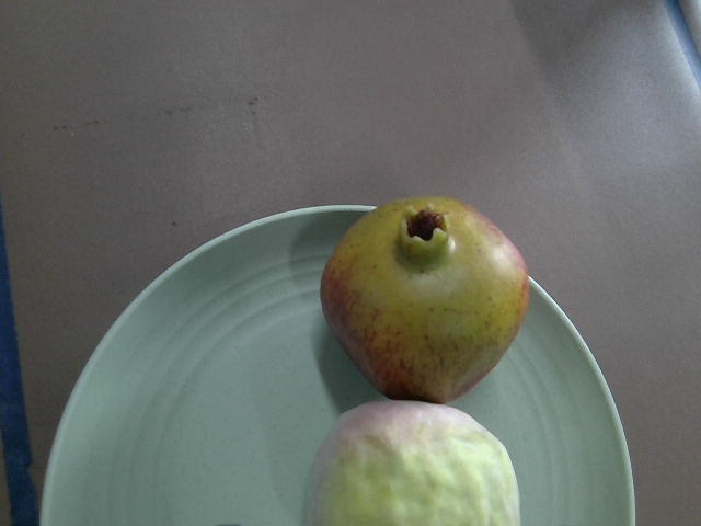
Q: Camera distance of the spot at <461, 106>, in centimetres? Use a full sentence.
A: The depth of the spot at <461, 106> is 28.1 cm.
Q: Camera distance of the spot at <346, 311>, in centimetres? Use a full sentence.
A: The depth of the spot at <346, 311> is 17.5 cm.
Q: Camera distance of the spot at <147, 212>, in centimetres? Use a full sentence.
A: The depth of the spot at <147, 212> is 23.7 cm.
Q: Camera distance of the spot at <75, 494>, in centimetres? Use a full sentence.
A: The depth of the spot at <75, 494> is 18.2 cm.
